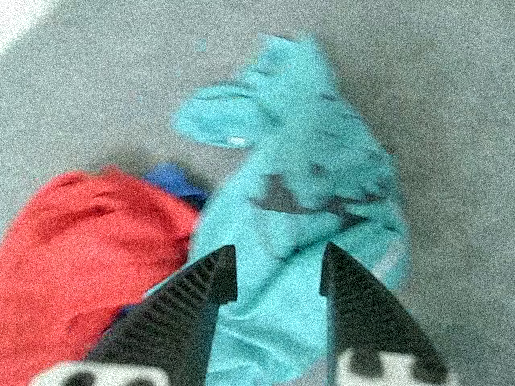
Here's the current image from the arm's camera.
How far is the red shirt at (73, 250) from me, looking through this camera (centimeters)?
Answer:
24.4
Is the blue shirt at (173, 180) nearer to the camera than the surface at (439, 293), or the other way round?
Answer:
surface at (439, 293)
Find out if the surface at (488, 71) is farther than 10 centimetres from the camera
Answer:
Yes.
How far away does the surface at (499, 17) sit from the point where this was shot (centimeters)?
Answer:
26.4
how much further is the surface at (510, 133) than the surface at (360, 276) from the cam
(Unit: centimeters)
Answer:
14.5
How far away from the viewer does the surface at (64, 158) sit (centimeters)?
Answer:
35.4
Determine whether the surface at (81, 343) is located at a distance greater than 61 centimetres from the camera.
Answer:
No.
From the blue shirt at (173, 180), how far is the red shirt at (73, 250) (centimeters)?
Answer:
9.3
